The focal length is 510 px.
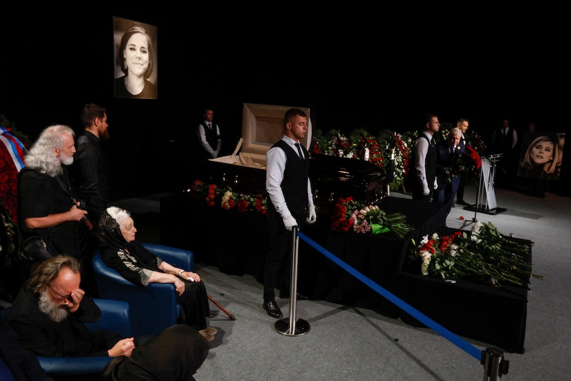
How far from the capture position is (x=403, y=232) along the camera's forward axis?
4.01 metres

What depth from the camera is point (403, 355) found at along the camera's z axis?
131 inches

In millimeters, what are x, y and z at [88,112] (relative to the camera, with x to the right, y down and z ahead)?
(-1555, -612, 4000)

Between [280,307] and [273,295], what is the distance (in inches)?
9.0

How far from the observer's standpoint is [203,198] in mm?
4965

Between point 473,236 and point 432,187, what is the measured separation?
1.87 metres

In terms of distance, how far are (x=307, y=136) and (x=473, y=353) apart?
2.65 m

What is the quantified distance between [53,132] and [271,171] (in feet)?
4.74

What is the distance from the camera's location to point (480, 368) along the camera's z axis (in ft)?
10.5

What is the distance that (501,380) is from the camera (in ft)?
10.00

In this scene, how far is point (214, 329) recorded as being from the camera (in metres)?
3.39

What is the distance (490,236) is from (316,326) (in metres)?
1.69

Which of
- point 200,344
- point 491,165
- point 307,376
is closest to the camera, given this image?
point 200,344

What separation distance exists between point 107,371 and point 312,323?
1979mm

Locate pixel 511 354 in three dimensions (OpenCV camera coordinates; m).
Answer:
(1.51, 1.10, 3.38)

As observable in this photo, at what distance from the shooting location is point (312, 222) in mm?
4090

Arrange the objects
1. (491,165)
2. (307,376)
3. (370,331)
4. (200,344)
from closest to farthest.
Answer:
(200,344) < (307,376) < (370,331) < (491,165)

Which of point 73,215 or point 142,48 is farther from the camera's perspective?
point 142,48

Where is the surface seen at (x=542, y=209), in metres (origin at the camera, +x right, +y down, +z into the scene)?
(4.11, 0.31, 8.11)

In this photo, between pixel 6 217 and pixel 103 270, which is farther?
pixel 6 217

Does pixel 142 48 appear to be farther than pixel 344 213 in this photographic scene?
Yes

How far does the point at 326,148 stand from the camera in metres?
7.92

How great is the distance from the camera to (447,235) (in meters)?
4.59
